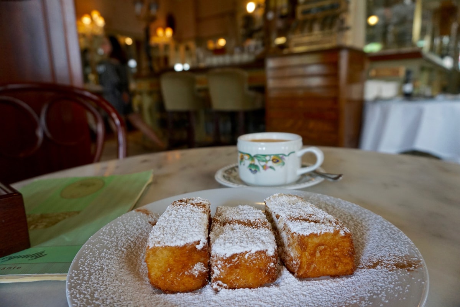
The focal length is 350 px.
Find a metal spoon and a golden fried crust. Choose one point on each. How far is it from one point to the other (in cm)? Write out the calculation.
Metal spoon: pixel (329, 175), depth: about 47.0 cm
Golden fried crust: pixel (179, 247), depth: about 26.6 cm
Difference across the image: about 17.7 cm
Depth difference = 47.0 - 26.6 = 20.4 cm
Straight-line distance = sqrt(difference across the image^2 + depth difference^2) = sqrt(17.7^2 + 20.4^2) = 27.0 cm
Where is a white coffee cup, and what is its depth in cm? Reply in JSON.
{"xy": [273, 157], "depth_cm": 45.2}
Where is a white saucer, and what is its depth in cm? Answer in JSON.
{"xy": [236, 182], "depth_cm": 46.8}
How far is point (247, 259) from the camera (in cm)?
26.5
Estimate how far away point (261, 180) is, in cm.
46.0
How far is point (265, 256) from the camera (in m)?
0.267
